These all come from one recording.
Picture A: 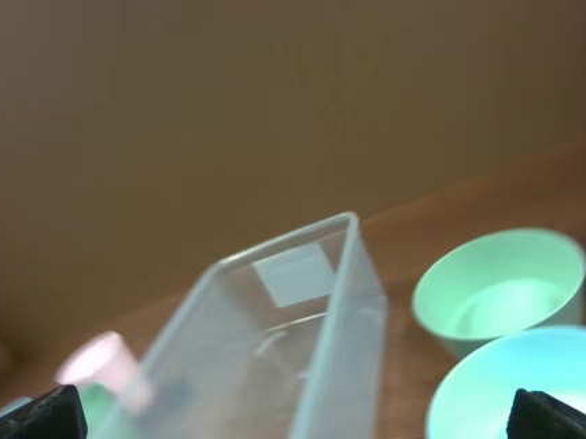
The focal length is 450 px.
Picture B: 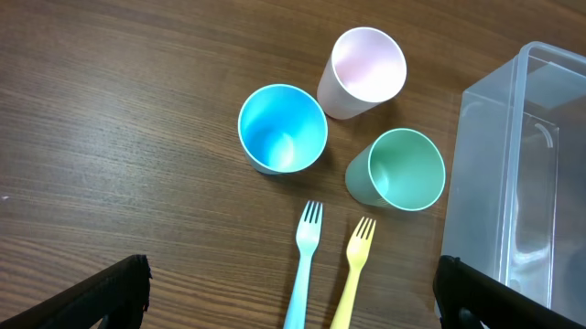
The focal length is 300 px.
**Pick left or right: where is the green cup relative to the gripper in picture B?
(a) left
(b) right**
(b)

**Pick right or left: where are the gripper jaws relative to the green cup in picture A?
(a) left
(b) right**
(a)

